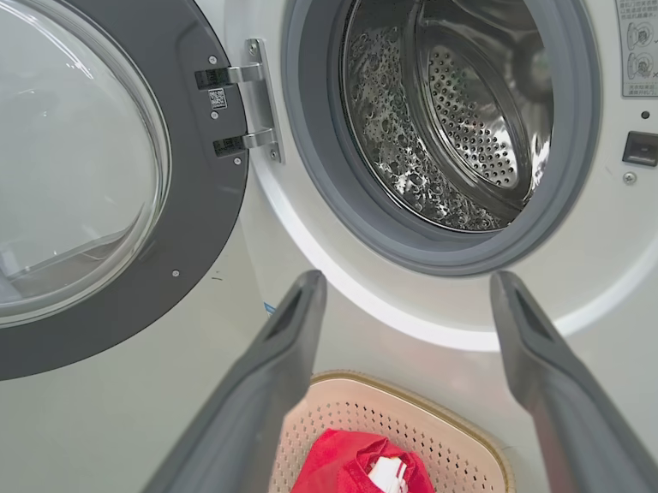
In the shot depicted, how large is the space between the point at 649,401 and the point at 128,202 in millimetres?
489

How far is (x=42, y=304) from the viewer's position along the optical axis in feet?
1.364

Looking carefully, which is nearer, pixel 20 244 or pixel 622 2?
pixel 622 2

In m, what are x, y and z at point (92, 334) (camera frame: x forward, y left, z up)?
(0.448, 0.235, -0.088)

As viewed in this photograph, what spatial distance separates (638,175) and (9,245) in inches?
19.25

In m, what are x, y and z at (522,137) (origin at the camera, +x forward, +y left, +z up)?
(0.632, -0.300, 0.173)

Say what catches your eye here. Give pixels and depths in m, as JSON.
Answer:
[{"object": "cream basket", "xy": [349, 404], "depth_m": 0.516}]

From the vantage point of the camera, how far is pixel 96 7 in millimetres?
385

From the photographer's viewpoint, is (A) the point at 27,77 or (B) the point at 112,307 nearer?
(A) the point at 27,77

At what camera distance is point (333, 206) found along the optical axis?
18.68 inches

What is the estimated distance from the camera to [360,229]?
0.460 metres

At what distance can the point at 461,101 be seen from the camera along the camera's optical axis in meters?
0.674

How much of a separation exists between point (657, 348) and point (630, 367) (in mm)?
28

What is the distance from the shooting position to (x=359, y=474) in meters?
0.403

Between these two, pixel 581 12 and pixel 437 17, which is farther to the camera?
pixel 437 17

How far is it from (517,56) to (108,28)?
0.505 metres

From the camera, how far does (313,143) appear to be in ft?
1.545

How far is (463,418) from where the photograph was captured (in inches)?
17.14
